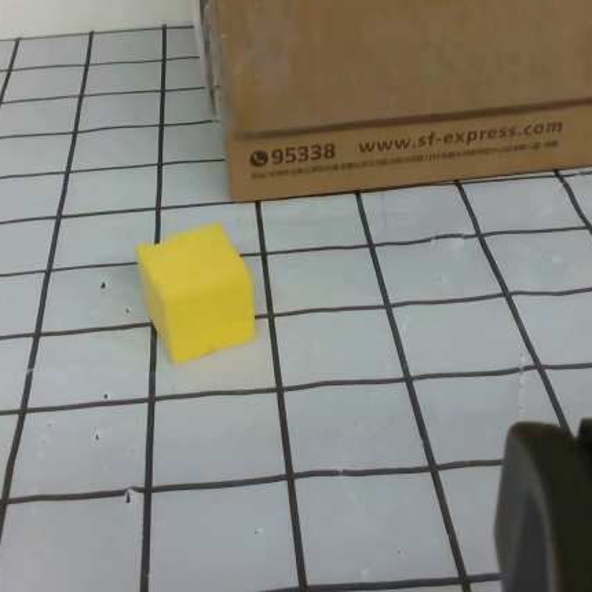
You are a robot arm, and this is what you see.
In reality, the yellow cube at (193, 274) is 44 millimeters wide.
